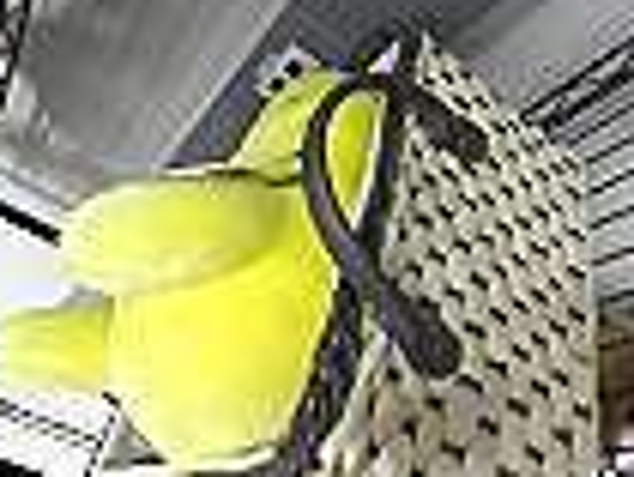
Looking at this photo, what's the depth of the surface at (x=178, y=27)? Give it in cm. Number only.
54.0

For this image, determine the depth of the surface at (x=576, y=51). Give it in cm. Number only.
47.7

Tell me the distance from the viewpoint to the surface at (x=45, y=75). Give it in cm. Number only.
63.5

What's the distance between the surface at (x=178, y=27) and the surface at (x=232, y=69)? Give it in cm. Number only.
6.8

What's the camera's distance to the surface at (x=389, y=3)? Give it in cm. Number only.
43.4

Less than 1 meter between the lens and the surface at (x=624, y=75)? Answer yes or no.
yes

